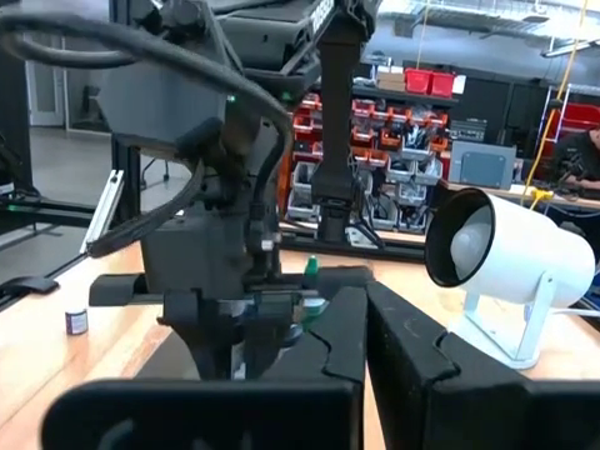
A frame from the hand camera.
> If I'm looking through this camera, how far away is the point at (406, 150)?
It's 215.7 cm away.
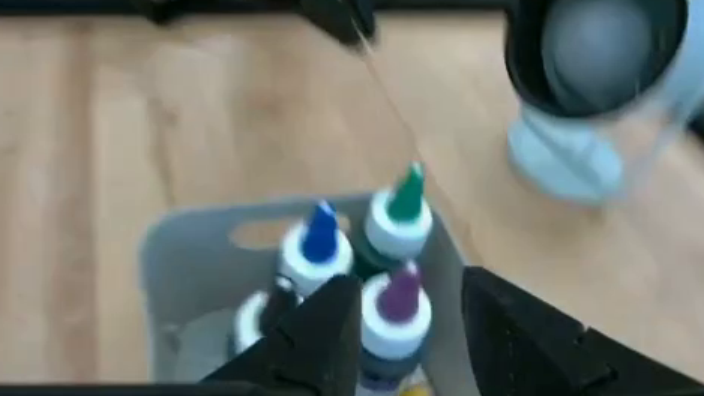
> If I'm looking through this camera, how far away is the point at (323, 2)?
It's 23.1 cm away.
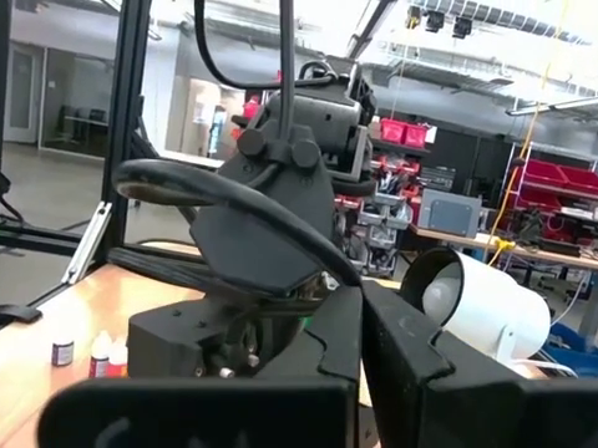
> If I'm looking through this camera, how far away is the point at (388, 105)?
It's 487.0 cm away.
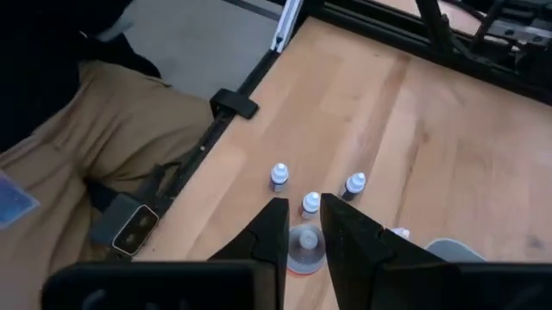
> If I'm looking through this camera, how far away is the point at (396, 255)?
It's 6.1 cm away.
